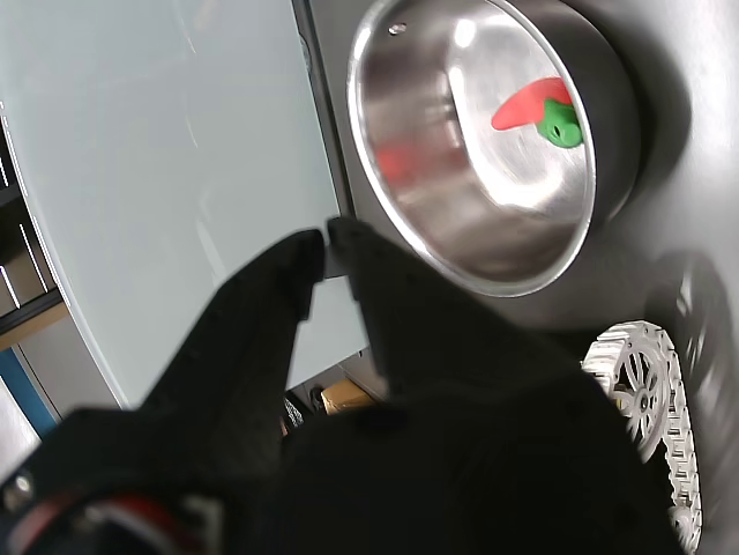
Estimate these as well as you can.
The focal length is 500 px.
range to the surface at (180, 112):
506 mm
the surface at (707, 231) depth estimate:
265 mm
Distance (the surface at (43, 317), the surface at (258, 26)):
2234 mm
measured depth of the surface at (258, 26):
520 mm
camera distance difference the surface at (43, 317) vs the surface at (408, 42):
1774 mm
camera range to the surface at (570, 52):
215 mm
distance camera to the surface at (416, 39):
340 mm
